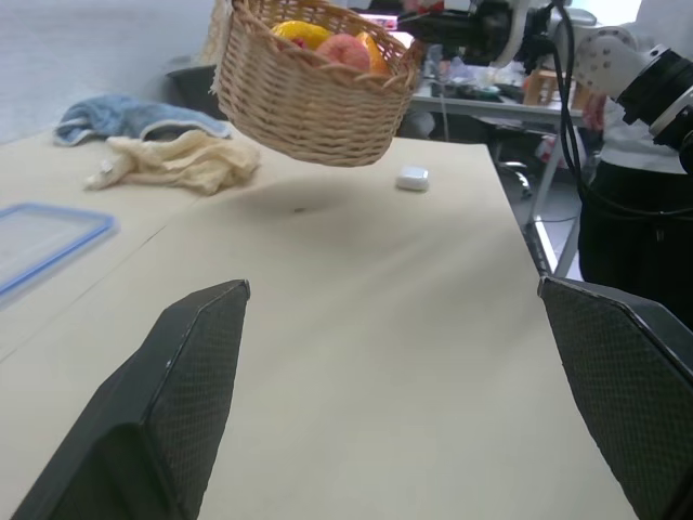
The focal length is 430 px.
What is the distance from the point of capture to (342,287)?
1.224 ft

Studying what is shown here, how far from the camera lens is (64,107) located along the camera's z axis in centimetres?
73.4

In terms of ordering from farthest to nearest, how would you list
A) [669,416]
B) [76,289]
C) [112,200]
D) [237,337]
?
[112,200]
[76,289]
[237,337]
[669,416]

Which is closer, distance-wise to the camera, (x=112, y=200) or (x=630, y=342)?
(x=630, y=342)

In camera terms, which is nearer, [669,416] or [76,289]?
[669,416]

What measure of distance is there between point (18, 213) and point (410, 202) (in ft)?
1.44

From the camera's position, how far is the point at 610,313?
0.07m

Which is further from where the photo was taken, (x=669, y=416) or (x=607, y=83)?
(x=607, y=83)

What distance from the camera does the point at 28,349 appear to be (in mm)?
284

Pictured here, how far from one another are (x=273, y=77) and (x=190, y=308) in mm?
333

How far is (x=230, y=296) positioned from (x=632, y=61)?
431mm

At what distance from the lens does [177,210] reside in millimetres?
476

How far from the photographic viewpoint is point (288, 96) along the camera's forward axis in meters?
0.37

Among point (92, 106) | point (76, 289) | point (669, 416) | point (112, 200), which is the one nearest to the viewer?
point (669, 416)

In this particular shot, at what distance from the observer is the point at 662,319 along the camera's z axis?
0.07 meters

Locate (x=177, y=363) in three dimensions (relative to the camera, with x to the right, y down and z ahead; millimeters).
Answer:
(-25, 15, 64)

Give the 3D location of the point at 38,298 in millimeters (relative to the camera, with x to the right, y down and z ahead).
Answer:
(-239, 29, 328)

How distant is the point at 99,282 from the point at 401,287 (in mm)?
256

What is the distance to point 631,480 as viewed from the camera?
6.9 centimetres

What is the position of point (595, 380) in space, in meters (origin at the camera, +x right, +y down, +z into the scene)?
(0.047, 0.023, 0.080)

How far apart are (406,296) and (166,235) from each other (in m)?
0.24

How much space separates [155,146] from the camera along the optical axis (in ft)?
1.85

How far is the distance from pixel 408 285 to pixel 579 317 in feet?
0.98
